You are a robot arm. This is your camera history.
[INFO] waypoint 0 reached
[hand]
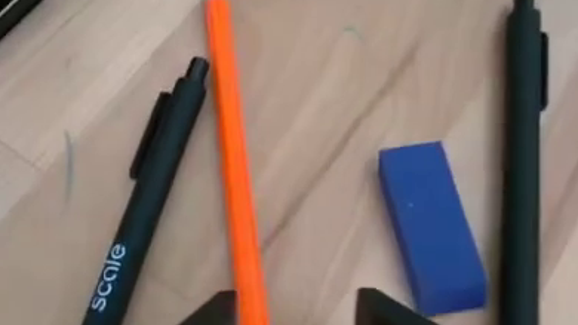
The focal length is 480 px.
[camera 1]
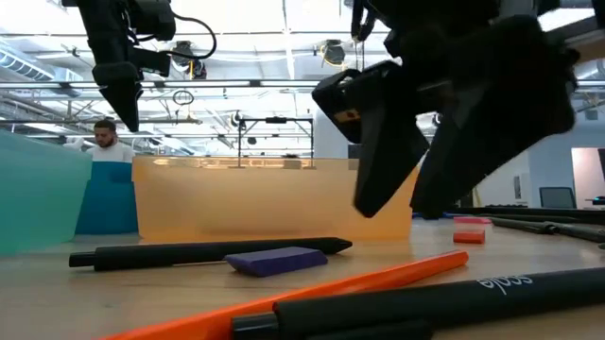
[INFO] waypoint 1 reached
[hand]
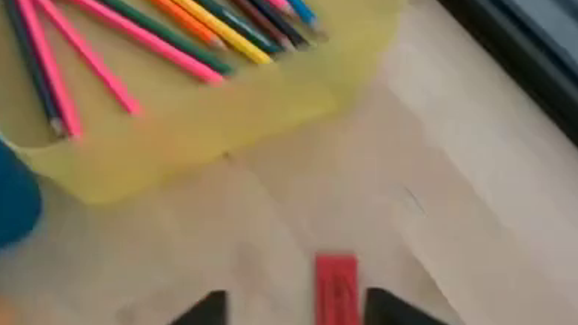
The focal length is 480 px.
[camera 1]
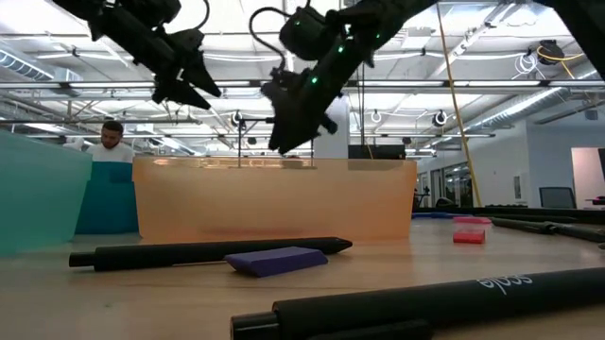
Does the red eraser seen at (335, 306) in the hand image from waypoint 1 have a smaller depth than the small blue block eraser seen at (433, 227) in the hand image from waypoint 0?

No.

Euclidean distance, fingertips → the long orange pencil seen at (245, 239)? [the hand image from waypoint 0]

About 3.2 centimetres.

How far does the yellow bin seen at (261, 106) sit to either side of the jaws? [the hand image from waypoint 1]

0.4 centimetres left.

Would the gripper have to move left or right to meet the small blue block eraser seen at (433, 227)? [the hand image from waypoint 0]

Right.

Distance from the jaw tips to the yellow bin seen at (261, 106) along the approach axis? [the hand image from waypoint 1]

About 14.9 centimetres.

